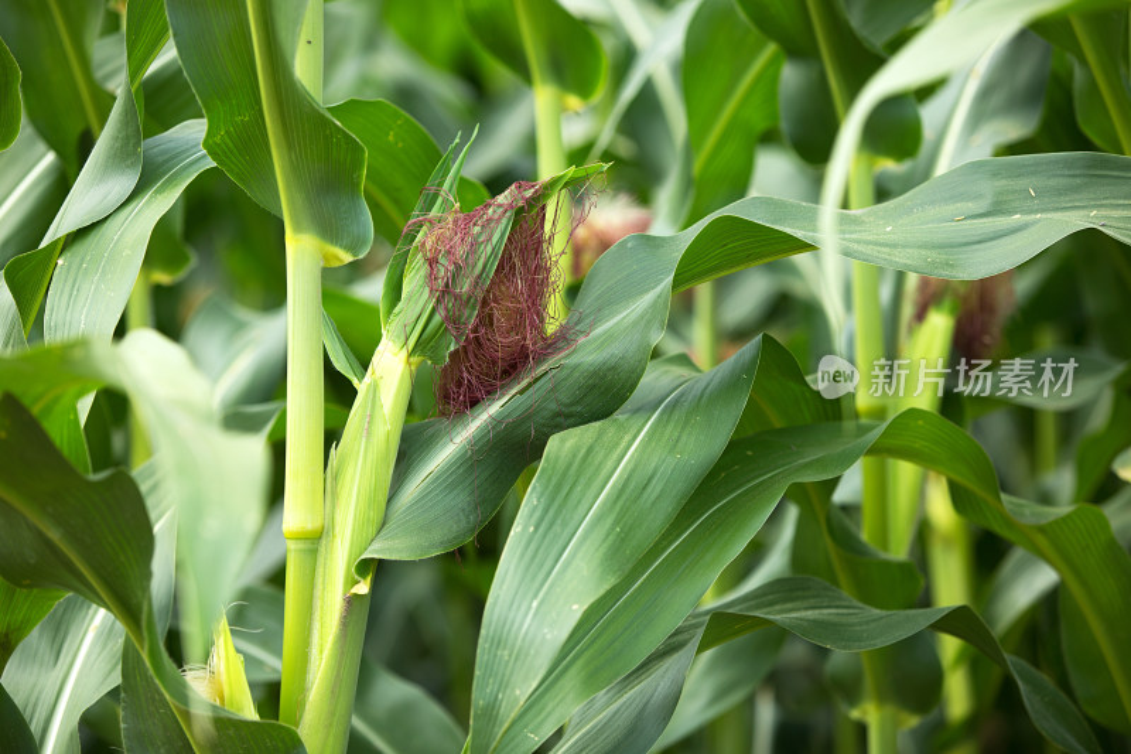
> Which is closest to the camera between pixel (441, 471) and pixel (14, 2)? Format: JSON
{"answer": "pixel (441, 471)"}
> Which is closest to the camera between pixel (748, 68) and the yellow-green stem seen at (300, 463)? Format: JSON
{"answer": "yellow-green stem seen at (300, 463)"}
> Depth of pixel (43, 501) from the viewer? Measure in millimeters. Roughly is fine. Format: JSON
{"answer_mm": 625}
